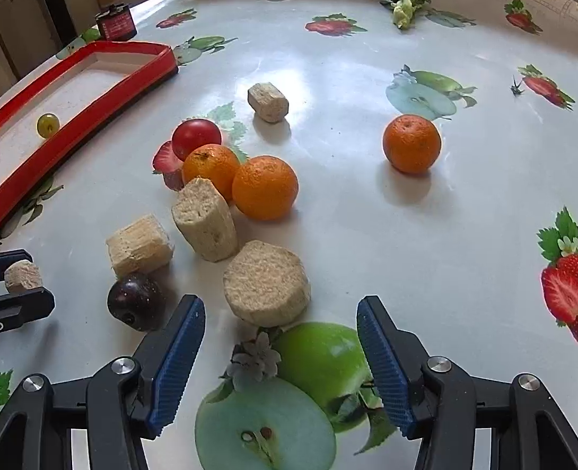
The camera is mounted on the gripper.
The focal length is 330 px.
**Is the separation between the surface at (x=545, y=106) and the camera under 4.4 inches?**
nope

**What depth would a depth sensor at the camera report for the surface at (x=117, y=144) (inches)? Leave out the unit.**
9.2

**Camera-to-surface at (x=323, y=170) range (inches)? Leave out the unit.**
7.8

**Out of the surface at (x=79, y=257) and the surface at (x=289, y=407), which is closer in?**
surface at (x=289, y=407)

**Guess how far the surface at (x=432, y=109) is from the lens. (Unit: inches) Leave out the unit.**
9.0

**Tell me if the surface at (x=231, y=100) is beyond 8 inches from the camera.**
yep

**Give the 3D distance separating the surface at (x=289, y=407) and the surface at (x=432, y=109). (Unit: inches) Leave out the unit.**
9.1

